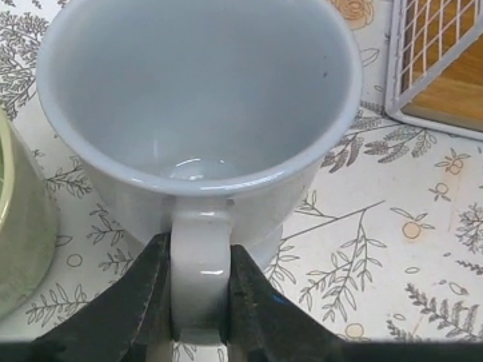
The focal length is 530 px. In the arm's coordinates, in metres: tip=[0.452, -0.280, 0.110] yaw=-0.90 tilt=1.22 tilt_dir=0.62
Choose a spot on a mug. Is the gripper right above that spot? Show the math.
Mug: at (200, 78)
Going straight down, the gripper lands at: (202, 253)
Gap right in the picture ≈ 0.000 m
Gap up in the picture ≈ 0.061 m
Picture right, in the arm's axes = (cos(yaw), sin(yaw)) = (cos(-0.90), sin(-0.90)) = (0.622, -0.783)
Picture up, in the arm's axes = (-sin(yaw), cos(yaw)) = (0.783, 0.622)
Move = gap right * picture right + gap up * picture up = 0.000 * (0.622, -0.783) + 0.061 * (0.783, 0.622) = (0.048, 0.038) m
Goal = tip + move = (0.452, -0.280) + (0.048, 0.038) = (0.500, -0.242) m
Distance to move = sqrt(0.048^2 + 0.038^2) = 0.061 m
Lined up (within 0.02 m)? 0.061 >= 0.02, so no
